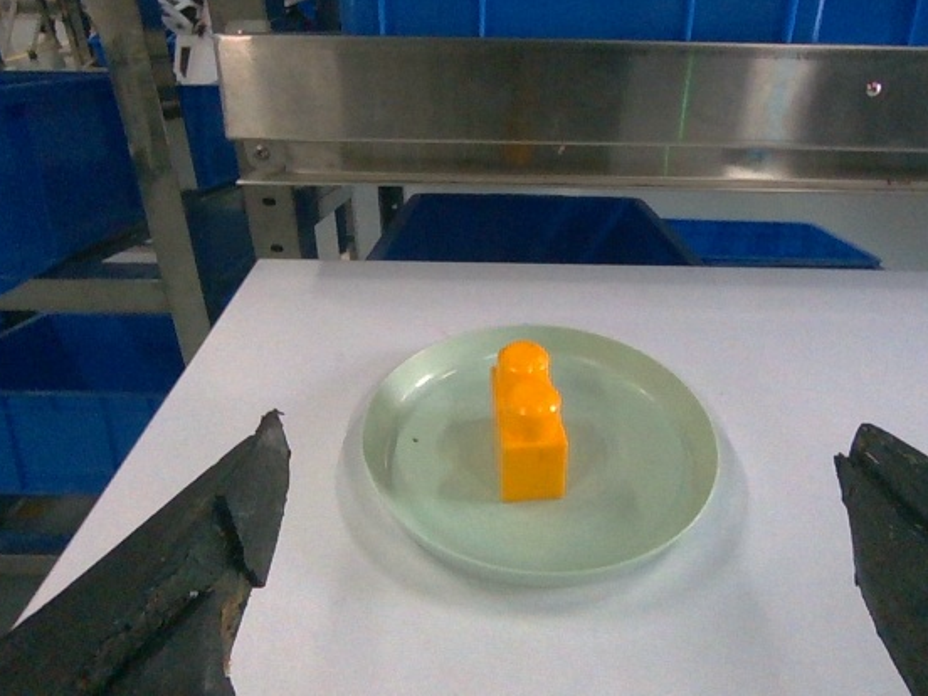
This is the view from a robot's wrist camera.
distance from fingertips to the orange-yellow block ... 8 in
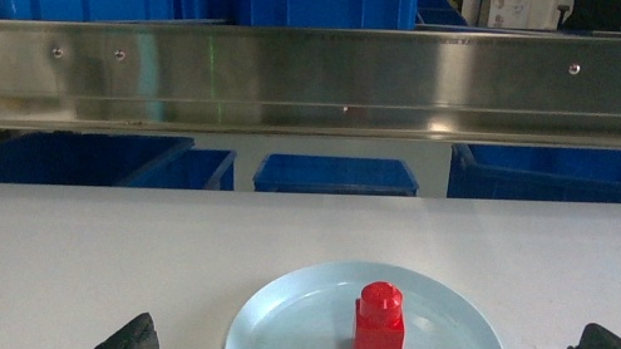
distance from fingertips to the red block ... 9 in
